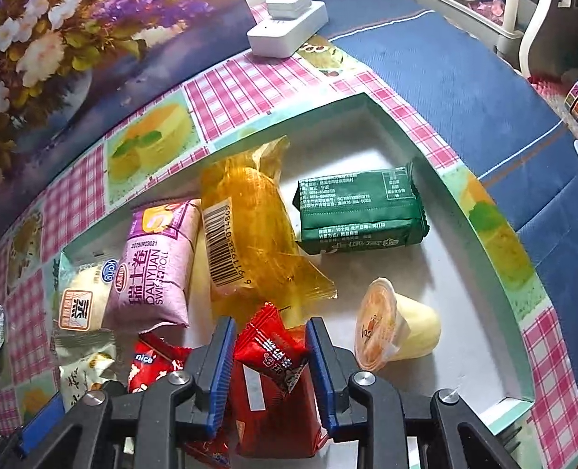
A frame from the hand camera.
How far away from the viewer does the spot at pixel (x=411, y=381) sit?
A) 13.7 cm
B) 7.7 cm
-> A) 13.7 cm
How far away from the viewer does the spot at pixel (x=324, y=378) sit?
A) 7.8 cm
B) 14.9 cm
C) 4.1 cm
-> A) 7.8 cm
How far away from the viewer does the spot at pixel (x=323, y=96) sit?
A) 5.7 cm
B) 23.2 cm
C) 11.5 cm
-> B) 23.2 cm
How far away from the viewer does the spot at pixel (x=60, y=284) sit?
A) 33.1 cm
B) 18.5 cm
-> B) 18.5 cm
